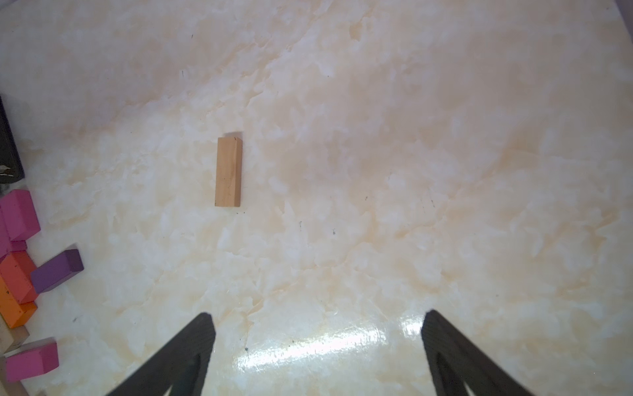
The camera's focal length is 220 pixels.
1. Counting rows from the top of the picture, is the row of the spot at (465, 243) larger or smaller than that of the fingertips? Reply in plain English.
The row number is smaller for the spot at (465, 243).
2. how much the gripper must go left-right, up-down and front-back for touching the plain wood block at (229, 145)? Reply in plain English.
That's 9.9 cm to the left, 2.5 cm up and 19.1 cm forward.
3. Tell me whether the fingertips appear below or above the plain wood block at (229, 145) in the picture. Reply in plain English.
The fingertips appear below the plain wood block at (229, 145) in the picture.
